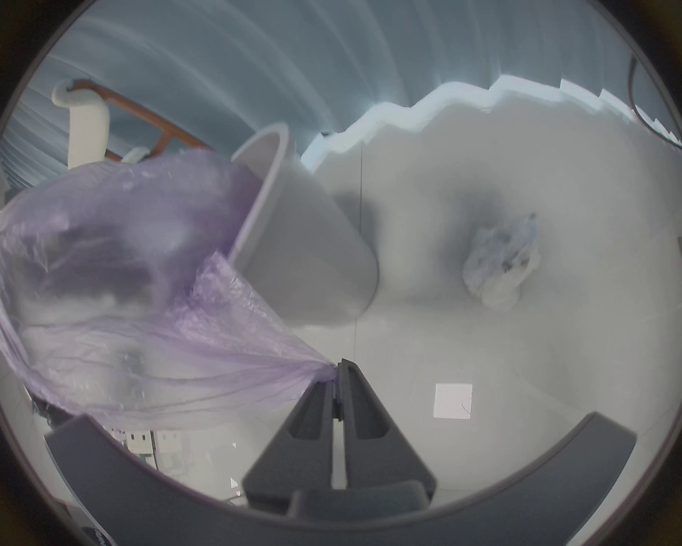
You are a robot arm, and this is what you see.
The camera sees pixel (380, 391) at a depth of 24.5 cm.
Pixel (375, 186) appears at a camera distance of 37.5 cm.
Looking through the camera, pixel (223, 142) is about 48.5 cm away.
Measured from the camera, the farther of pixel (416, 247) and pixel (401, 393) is pixel (416, 247).
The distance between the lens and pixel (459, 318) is 22.1 cm.
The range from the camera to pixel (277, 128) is 14.0 cm.
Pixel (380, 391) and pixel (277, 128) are 34.8 cm apart.
